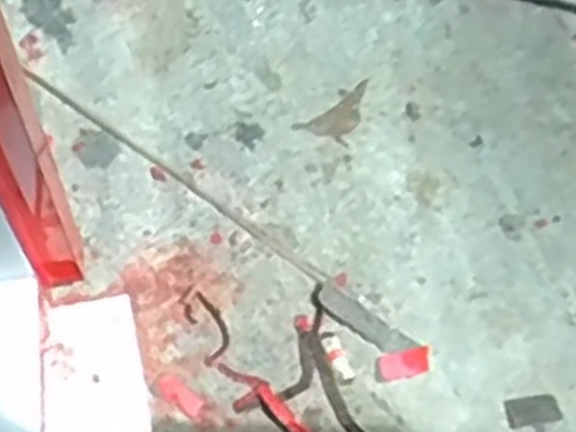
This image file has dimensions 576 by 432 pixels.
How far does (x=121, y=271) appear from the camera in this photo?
0.751 meters

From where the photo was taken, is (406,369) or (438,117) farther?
(438,117)

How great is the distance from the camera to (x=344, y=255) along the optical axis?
2.499ft

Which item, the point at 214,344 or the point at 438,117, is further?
the point at 438,117

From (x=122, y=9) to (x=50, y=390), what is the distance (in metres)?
0.325

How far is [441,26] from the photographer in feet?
2.753

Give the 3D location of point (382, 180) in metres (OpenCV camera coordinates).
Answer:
(0.070, -0.027, 0.785)

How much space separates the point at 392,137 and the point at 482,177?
0.243 feet

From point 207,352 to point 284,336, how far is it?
56 millimetres

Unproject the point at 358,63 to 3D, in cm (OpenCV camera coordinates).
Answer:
(5.6, -12.2, 83.1)

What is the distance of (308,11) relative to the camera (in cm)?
85.1

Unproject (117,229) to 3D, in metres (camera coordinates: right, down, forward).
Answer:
(-0.128, 0.010, 0.762)

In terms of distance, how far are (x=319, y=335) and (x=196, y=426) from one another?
0.108 meters

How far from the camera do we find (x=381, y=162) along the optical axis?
79.6 cm

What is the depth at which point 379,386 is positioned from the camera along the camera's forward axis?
72.3cm

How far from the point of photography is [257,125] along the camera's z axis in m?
0.805

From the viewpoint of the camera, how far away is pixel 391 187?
2.572ft

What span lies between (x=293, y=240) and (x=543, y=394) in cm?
20.4

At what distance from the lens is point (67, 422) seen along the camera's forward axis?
27.14 inches

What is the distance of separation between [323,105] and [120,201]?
179 mm
